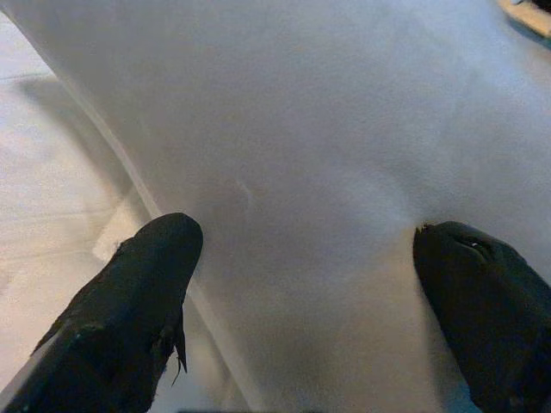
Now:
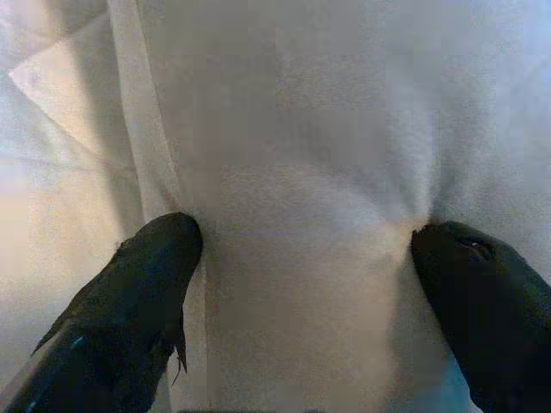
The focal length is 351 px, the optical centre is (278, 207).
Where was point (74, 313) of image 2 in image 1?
on the gripper
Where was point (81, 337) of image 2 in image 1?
on the gripper
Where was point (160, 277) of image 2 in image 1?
on the gripper
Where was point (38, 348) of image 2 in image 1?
on the gripper
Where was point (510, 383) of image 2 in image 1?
on the gripper
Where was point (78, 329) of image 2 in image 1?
on the gripper
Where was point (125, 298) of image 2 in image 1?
on the gripper
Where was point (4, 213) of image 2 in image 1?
hidden
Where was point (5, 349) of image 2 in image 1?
out of view
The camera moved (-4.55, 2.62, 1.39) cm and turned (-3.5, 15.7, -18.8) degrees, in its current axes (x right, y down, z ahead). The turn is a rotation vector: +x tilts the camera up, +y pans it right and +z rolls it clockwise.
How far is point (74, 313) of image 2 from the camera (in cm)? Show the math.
In image 1: it moves with the camera, so can't triangulate
Depth by eye ≈ 5.9 cm
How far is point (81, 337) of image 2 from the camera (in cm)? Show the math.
In image 1: it moves with the camera, so can't triangulate
Depth by eye ≈ 5.5 cm
